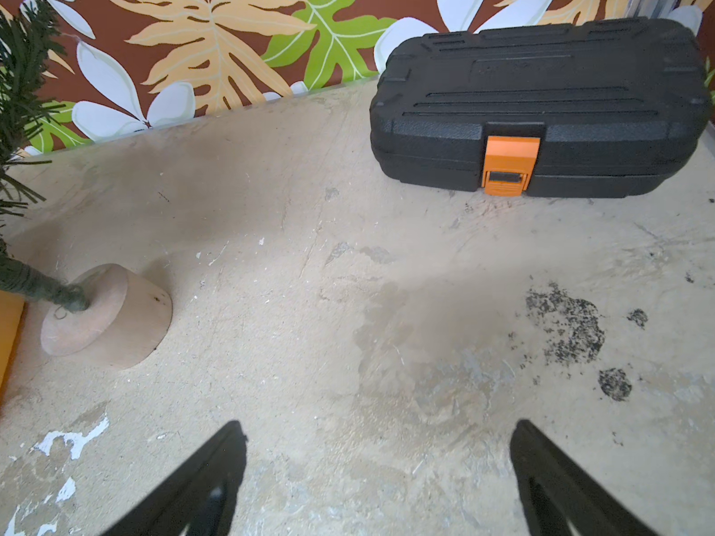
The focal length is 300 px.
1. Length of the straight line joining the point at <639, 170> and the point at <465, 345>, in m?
around 0.173 meters
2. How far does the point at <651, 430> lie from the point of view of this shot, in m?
around 0.167 meters
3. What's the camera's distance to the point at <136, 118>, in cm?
around 51.3 centimeters
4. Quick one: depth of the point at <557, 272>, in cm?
around 22.3 centimeters
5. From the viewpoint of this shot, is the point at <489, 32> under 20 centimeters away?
nope
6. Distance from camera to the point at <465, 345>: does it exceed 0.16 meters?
yep
